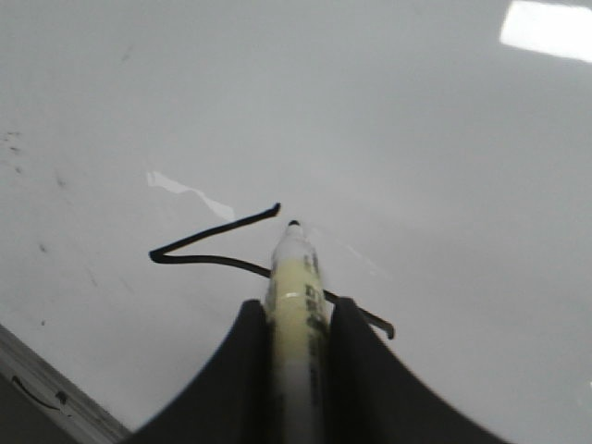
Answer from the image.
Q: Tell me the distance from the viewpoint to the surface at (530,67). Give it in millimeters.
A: 151 millimeters
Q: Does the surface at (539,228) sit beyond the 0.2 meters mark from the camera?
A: no
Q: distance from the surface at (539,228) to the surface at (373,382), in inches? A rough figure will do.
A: 4 inches
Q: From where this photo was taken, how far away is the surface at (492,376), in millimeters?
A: 151 millimeters
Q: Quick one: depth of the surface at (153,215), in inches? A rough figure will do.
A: 8 inches
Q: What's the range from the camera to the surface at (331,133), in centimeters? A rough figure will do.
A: 18 centimeters
